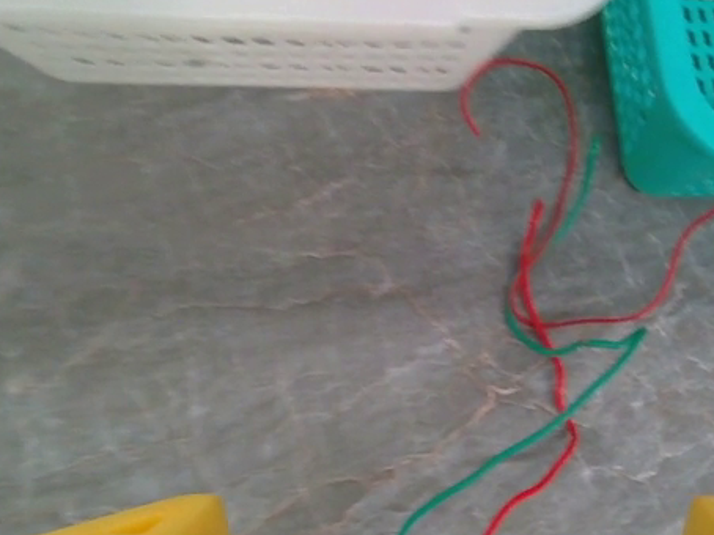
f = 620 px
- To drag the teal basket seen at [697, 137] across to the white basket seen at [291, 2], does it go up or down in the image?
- up
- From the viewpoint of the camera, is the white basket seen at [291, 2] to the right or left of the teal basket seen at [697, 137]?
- left
